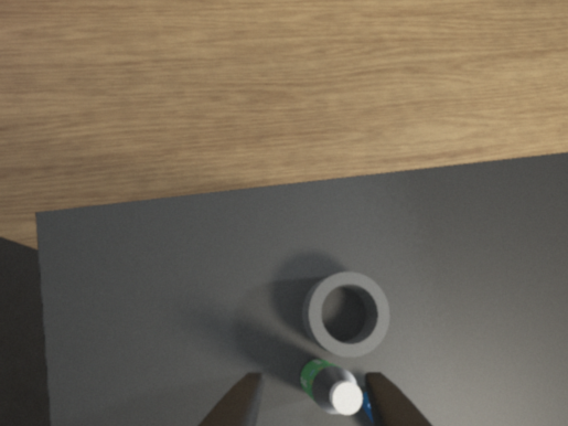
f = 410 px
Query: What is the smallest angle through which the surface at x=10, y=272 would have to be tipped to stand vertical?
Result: 0 deg
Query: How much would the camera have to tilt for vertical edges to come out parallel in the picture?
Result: 74 deg
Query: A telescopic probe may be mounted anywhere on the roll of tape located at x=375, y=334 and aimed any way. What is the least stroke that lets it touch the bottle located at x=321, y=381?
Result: 0.5 inches
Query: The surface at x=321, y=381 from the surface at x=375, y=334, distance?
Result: 4.5 inches
